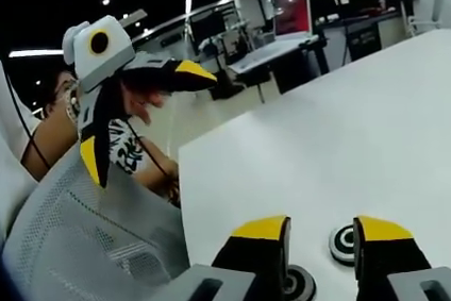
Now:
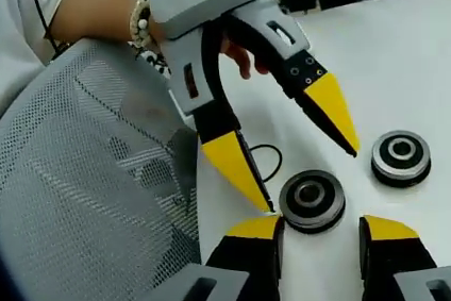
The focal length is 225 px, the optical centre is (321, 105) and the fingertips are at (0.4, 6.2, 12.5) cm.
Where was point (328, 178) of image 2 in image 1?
[298, 270]
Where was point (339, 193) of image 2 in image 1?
[308, 279]
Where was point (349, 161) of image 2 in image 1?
[314, 253]
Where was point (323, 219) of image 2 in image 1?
[300, 300]
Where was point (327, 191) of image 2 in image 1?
[298, 281]
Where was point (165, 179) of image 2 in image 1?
[155, 270]
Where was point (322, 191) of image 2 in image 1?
[295, 281]
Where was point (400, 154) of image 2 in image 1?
[351, 242]
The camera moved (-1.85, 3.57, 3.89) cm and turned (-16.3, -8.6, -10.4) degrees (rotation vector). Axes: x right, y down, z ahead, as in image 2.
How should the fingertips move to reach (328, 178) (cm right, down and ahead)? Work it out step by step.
Match in image 1: (298, 270)
Lens distortion: too large to triangulate
Depth ≈ 14.1 cm
Right of the camera = (x − centre x) × depth / focal length = (328 − 321) × 14.1 / 225 = 0.4 cm
Down from the camera = (y − centre y) × depth / focal length = (178 − 105) × 14.1 / 225 = 4.6 cm
From the fingertips = (right, down, depth) − fingertips = (0.4, 4.6, 14.1) − (0.4, 6.2, 12.5) = (0.0, -1.6, 1.6) cm
If I closed now, would that point be between the fingertips? no
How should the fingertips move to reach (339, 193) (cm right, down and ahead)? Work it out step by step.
Match in image 1: (308, 279)
Lens distortion: too large to triangulate
Depth ≈ 13.2 cm
Right of the camera ≈ 1.1 cm
Down from the camera ≈ 5.4 cm
From the fingertips = (right, down, depth) − fingertips = (1.1, 5.4, 13.2) − (0.4, 6.2, 12.5) = (0.7, -0.8, 0.7) cm
If I closed now, would that point be between the fingertips? maybe
